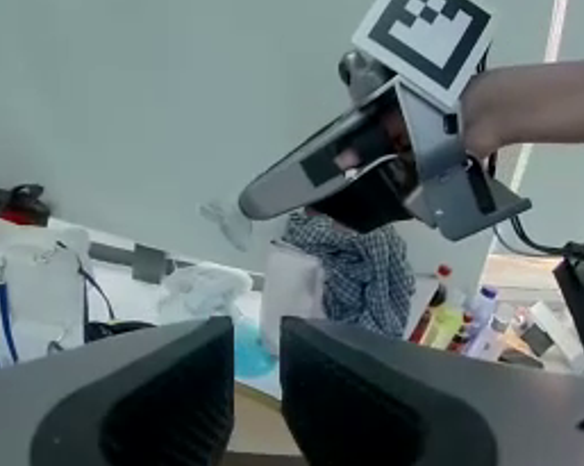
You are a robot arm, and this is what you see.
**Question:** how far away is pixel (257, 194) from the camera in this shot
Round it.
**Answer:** 0.23m

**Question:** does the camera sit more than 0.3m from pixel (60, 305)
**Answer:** Yes

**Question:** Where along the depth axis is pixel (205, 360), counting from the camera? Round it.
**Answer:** 0.10m

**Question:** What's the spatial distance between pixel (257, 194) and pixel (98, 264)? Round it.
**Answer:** 0.75m

